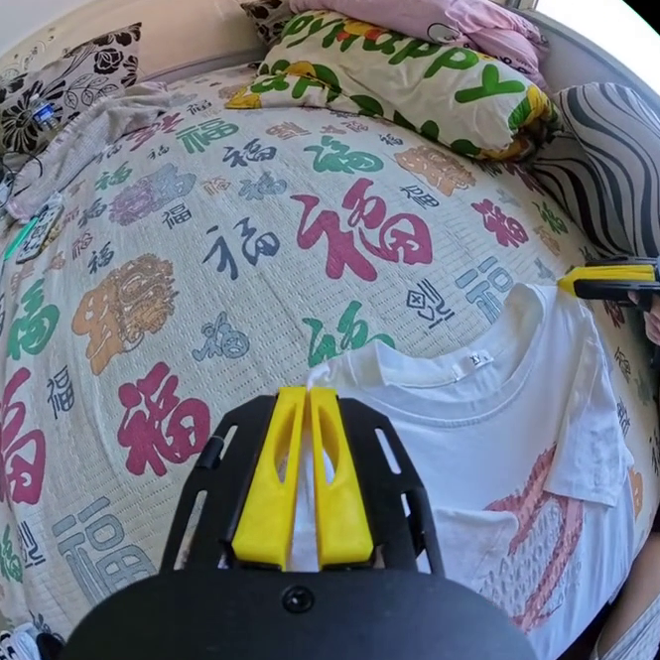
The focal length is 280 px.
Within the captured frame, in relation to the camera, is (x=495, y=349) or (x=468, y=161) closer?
(x=495, y=349)

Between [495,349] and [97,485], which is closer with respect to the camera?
[97,485]

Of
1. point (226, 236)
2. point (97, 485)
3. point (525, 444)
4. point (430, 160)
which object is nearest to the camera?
point (97, 485)

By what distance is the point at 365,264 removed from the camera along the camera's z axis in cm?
39.4

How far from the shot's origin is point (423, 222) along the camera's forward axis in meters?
0.452

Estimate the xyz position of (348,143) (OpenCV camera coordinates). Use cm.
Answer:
(4.8, -41.2, 55.0)

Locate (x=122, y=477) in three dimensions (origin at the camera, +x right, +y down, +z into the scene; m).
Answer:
(-0.247, 0.166, 0.239)

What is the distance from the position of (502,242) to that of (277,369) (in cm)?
47.2

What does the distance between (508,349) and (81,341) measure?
623 millimetres

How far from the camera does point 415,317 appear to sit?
36.5 cm

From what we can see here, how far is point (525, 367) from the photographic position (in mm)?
349

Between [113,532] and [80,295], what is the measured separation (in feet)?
1.199

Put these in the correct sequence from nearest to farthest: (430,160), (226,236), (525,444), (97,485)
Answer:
(97,485) → (525,444) → (226,236) → (430,160)

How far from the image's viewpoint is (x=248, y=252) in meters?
0.389

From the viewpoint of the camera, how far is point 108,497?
0.225m

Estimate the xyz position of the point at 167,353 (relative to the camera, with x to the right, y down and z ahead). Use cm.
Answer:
(-20.4, 2.4, 31.3)

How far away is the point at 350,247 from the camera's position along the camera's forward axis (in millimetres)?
405

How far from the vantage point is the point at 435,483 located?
0.280 meters

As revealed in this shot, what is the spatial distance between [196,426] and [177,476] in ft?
0.208

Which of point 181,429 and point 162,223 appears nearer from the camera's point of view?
point 181,429

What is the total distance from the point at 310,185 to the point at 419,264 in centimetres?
23.5

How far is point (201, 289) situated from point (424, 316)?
301 millimetres

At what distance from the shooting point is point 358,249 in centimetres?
40.5
